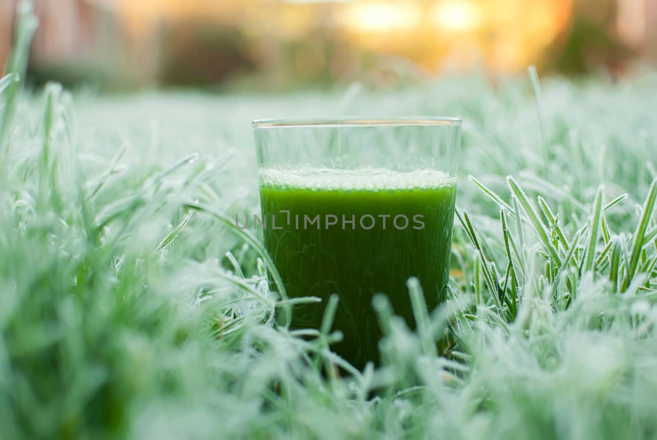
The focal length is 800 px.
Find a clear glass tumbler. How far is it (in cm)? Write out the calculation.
Location: (357, 215)
Endpoints: (357, 120), (357, 367)
Size in the image = 367 - 120 = 247 px
True size ~ 9.3 cm
Distance = focal length * true size / size in the image = 800 * 9.3 / 247 = 30.1 cm
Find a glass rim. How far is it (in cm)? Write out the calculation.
Location: (359, 121)
Endpoints: (251, 123), (462, 121)
Size in the image = sqrt((462 - 251)**2 + (123 - 121)**2) = 211 px
True size ~ 7.9 cm
Distance = focal length * true size / size in the image = 800 * 7.9 / 211 = 30.0 cm
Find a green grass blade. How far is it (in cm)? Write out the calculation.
Location: (533, 218)
Endpoints: (508, 176), (560, 264)
Size in the image = sqrt((560 - 508)**2 + (264 - 176)**2) = 102 px
True size ~ 4.0 cm
Distance = focal length * true size / size in the image = 800 * 4.0 / 102 = 31.4 cm
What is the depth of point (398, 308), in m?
0.302
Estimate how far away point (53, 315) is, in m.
0.243
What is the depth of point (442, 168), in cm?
30.8
